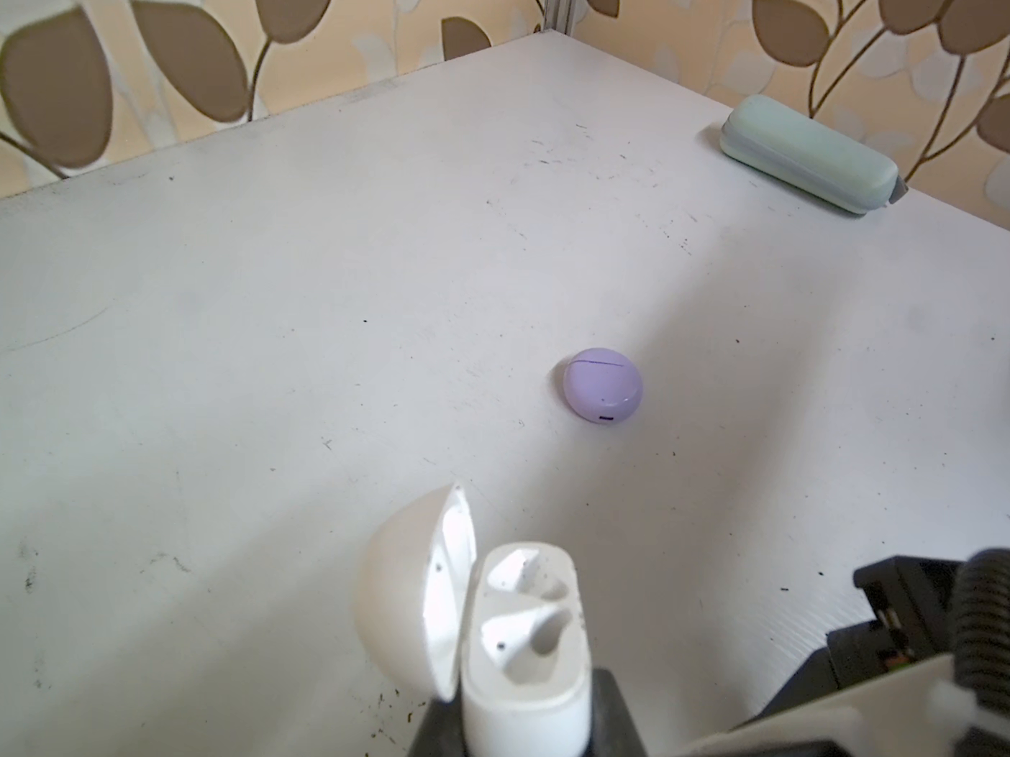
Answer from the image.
Looking at the white charging case @ [530, 739] and the closed lavender case @ [602, 385], what sits nearer the lens is the white charging case.
The breadth of the white charging case @ [530, 739] is about 3.1 centimeters.
The real-world length of the white charging case @ [530, 739] comes to approximately 4.9 centimeters.
For the closed lavender case @ [602, 385], the width is 5.1 centimeters.
